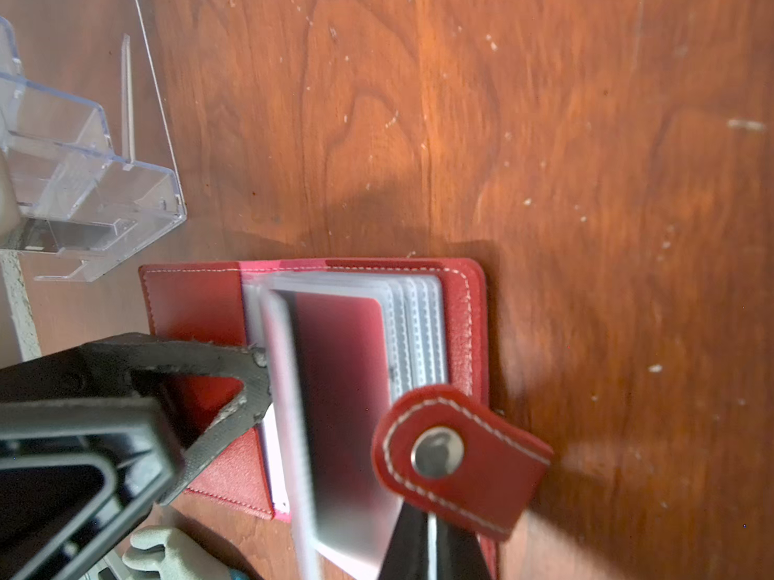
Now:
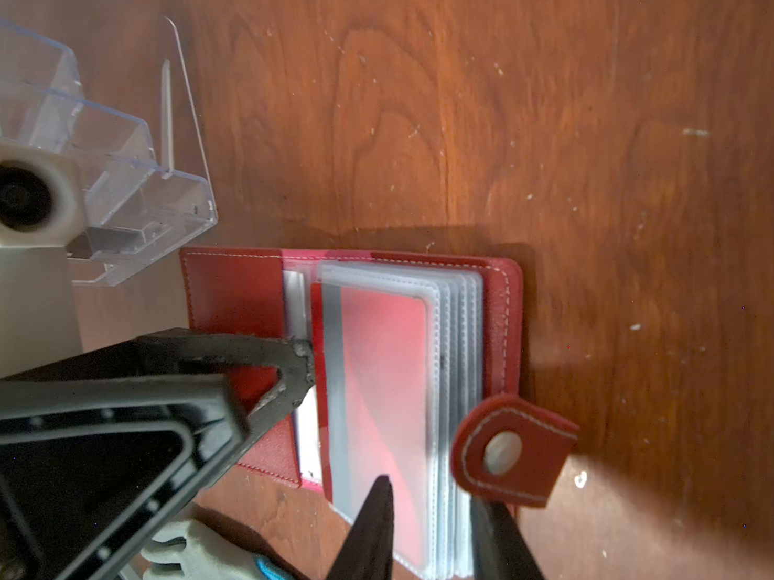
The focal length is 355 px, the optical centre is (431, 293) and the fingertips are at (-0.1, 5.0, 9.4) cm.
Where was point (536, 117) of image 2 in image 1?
[537, 102]
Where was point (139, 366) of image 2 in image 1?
[86, 376]
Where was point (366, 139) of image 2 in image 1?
[339, 128]
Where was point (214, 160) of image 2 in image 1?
[180, 149]
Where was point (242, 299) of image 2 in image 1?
[203, 313]
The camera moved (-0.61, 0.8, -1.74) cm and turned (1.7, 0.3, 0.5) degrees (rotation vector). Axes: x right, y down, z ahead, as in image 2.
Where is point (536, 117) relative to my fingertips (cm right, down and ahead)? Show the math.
Same point in image 1: (537, 102)
Lens distortion: small
With the camera's turn undone = (537, 102) rotated by (-1.7, -0.3, -0.5) degrees = (532, 115)
Disparity in x = 532 - 536 = -4 px, too small to triangulate
Depth by eye ≈ 9.5 cm
Right of the camera ≈ 2.8 cm
Down from the camera ≈ -4.4 cm
From the fingertips = (right, down, depth) - fingertips = (2.8, -4.4, 9.5) - (-0.1, 5.0, 9.4) = (2.9, -9.4, 0.1) cm
Is that point where the fingertips would close? no
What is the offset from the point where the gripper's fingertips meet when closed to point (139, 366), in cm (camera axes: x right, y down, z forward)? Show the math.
Same point in image 1: (86, 376)
Lens distortion: small
With the camera's turn undone = (86, 376) rotated by (-1.7, -0.3, -0.5) degrees = (81, 391)
Disparity in x = 81 - 139 = -58 px
Pixels from centre = 81 - 431 = -350 px
Depth = (focal length * move right - pixels from centre * move ahead) / disparity = (355 * (-0.61) - (-350) * (-1.74)) / (-58) = (-216.55 - 609) / (-58) = -825.55 / (-58) = 14.2 cm
Right of the camera = (x - centre x) * depth / focal length = (139 - 431) * 14.2 / 355 = -11.7 cm
Down from the camera = (y - centre y) * depth / focal length = (366 - 293) * 14.2 / 355 = 2.9 cm
From the fingertips = (right, down, depth) - fingertips = (-11.7, 2.9, 14.2) - (-0.1, 5.0, 9.4) = (-11.6, -2.1, 4.8) cm
Is that point where the fingertips would close? no
